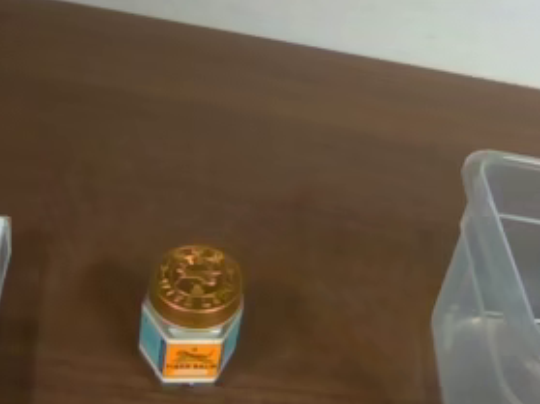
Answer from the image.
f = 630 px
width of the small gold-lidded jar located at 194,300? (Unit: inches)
Approx. 1.6 inches.
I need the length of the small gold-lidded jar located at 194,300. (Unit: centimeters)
Approx. 5.8 centimeters.
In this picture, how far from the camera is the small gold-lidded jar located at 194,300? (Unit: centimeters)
Approx. 25.4 centimeters.
